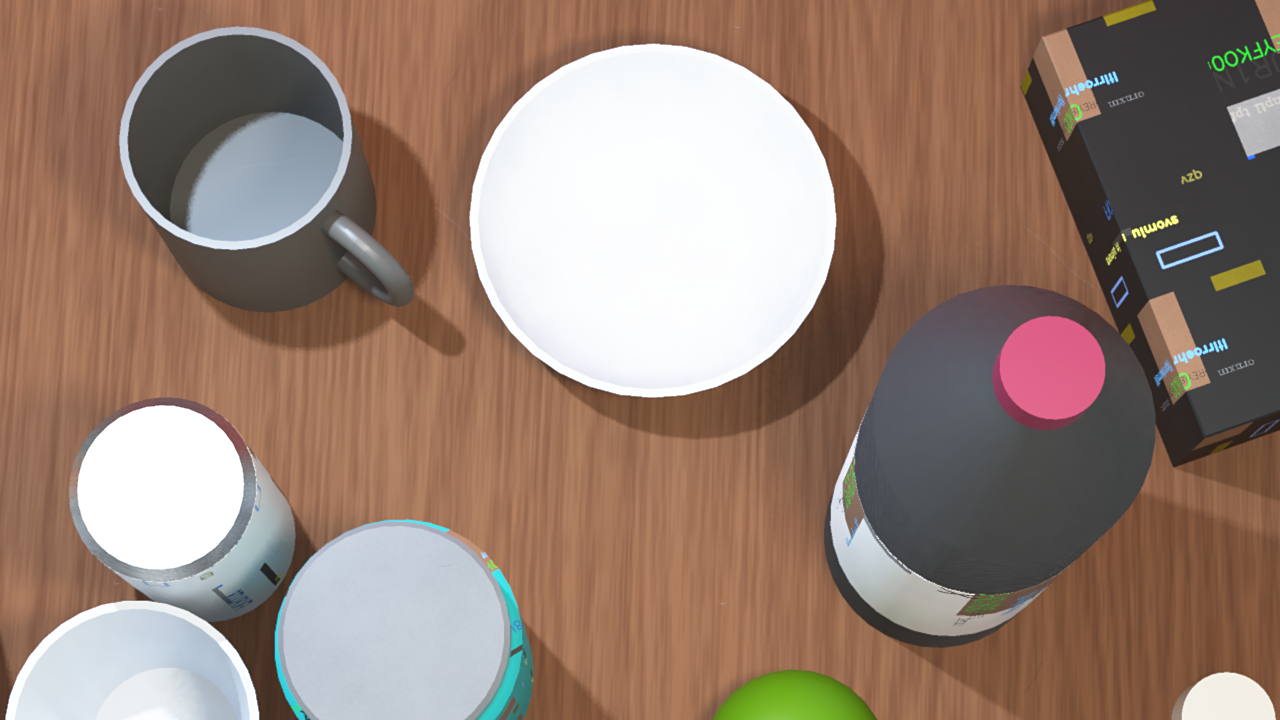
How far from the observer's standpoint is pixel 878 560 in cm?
94.9

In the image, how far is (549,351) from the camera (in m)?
1.059

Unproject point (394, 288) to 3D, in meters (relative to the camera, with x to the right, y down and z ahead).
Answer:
(-0.093, -0.027, 1.030)

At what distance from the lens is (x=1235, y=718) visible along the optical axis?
1041mm

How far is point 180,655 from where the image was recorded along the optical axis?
1045 mm

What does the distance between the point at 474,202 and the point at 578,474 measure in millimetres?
116

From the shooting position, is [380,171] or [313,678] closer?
[313,678]

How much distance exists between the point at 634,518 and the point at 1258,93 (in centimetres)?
29.3

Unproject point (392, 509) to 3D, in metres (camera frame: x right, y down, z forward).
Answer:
(-0.098, 0.059, 1.080)

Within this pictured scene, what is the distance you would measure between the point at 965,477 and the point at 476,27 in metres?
0.386

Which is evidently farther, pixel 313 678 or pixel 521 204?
pixel 521 204

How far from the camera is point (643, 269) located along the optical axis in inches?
43.21

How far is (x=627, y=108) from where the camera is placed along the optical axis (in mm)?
1099

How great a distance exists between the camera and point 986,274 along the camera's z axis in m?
1.101

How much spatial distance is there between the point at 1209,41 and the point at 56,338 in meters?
0.470

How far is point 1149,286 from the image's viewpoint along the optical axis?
1036 mm
